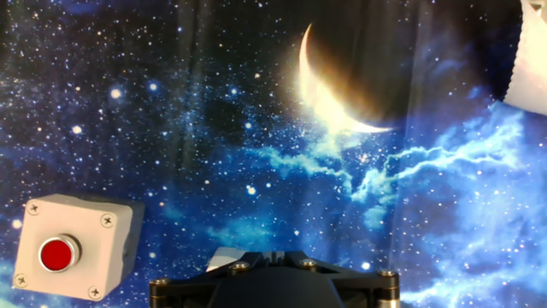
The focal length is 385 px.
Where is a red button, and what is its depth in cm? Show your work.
Pixel: (73, 245)
Edges: (55, 237), (63, 270)
Size in pixels = sqrt((63 - 55)**2 + (270 - 237)**2) = 34 px
Physical size ~ 2.7 cm
Distance from the camera = focal length * physical size / size in pixels = 385 * 2.7 / 34 = 30.6 cm
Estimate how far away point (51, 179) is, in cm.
39.6
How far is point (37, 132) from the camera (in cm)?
39.5
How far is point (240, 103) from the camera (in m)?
0.403
